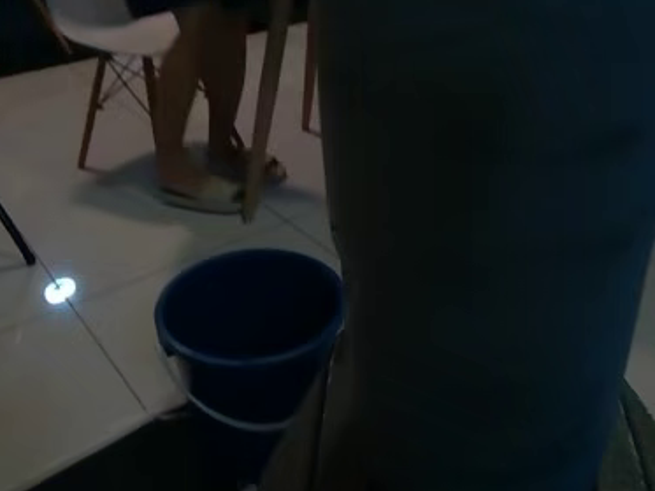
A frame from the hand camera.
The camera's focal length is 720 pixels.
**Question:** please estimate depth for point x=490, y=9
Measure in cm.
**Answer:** 5.4 cm

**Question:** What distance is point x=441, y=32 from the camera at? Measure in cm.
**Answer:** 5.6 cm

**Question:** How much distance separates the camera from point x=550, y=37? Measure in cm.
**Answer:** 5.5 cm

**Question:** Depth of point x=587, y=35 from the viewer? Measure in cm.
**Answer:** 5.6 cm

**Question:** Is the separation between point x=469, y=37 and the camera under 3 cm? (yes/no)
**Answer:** No

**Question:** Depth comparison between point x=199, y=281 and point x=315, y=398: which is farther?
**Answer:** Point x=199, y=281

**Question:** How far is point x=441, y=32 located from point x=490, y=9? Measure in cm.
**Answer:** 0.4 cm

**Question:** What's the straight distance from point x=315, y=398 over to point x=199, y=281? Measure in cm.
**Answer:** 114.0 cm

